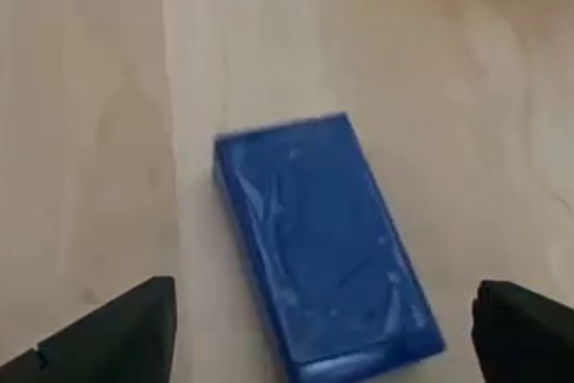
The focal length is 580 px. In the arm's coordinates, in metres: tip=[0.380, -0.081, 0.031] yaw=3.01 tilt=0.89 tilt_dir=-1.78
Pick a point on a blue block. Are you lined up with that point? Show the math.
Blue block: at (326, 251)
Going straight down, the gripper lands at: (310, 320)
Offset right in the image ≈ 0.004 m
Offset up in the image ≈ 0.016 m
Image right, in the arm's axes = (cos(yaw), sin(yaw)) = (cos(3.01), sin(3.01)) = (-0.991, 0.131)
Image up, in the arm's axes = (-sin(yaw), cos(yaw)) = (-0.131, -0.991)
Move = offset right × image right + offset up × image up = 0.004 × (-0.991, 0.131) + 0.016 × (-0.131, -0.991) = (-0.006, -0.015) m
New position = tip + move = (0.380, -0.081) + (-0.006, -0.015) = (0.374, -0.096) m
Distance to move = √((-0.006)² + (-0.015)²) = 0.016 m
Lined up (within 0.02 m)? 0.016 < 0.02, so yes
